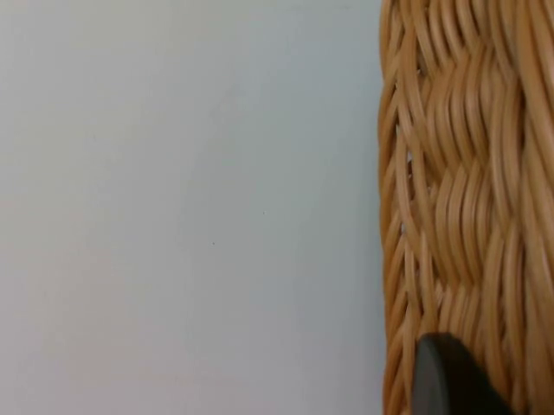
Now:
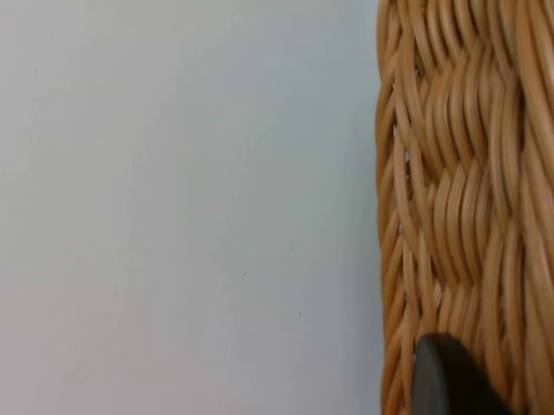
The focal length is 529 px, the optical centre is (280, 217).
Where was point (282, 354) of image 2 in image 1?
[254, 330]
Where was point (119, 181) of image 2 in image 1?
[61, 156]
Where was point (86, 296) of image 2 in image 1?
[33, 281]
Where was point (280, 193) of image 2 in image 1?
[245, 160]
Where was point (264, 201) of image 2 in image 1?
[227, 169]
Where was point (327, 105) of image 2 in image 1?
[293, 62]
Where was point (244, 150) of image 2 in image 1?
[202, 116]
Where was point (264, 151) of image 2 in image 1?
[224, 115]
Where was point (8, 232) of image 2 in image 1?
out of view
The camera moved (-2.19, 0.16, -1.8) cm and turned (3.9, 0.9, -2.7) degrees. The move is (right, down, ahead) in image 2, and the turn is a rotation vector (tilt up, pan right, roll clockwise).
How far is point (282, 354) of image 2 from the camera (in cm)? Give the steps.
Same point in image 1: (254, 330)
Lens distortion: small
With the camera's turn undone = (254, 330) rotated by (-3.9, -0.9, 2.7) degrees = (239, 367)
Disparity in x = 239 - 282 = -43 px
Pixels from centre = 239 - 280 = -41 px
Depth = (focal length * move right - pixels from centre * move ahead) / disparity = (529 * (-2.19) - (-41) * (-1.8)) / (-43) = (-1158.51 - 73.8) / (-43) = -1232.31 / (-43) = 28.7 cm
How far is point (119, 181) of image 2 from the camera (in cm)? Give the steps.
Same point in image 1: (61, 156)
Lens distortion: small
With the camera's turn undone = (61, 156) rotated by (-3.9, -0.9, 2.7) degrees = (55, 182)
Disparity in x = 55 - 119 = -64 px
Pixels from centre = 55 - 280 = -225 px
Depth = (focal length * move right - pixels from centre * move ahead) / disparity = (529 * (-2.19) - (-225) * (-1.8)) / (-64) = (-1158.51 - 405) / (-64) = -1563.51 / (-64) = 24.4 cm
